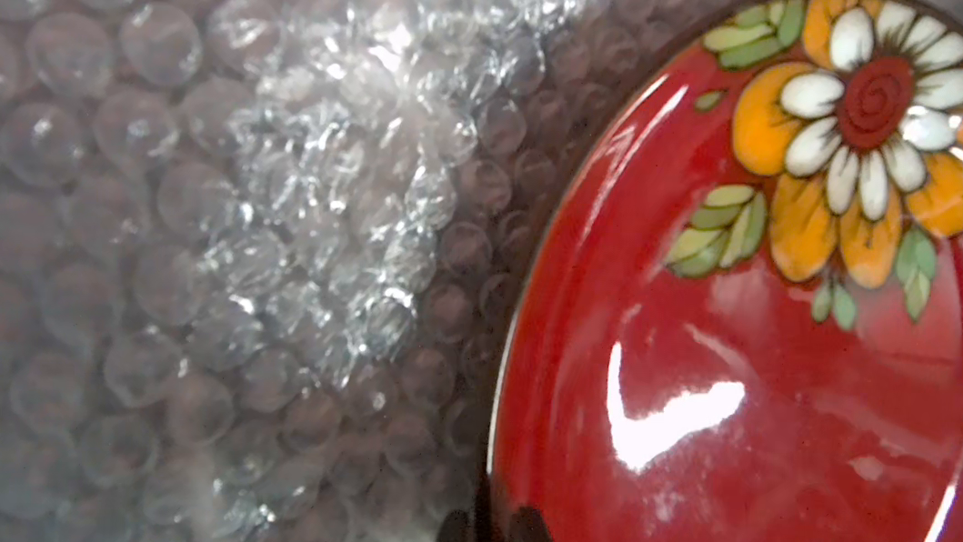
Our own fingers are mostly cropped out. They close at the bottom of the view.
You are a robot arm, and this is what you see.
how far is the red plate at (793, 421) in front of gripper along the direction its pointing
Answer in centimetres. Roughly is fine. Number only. 3
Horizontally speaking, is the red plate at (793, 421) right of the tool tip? yes
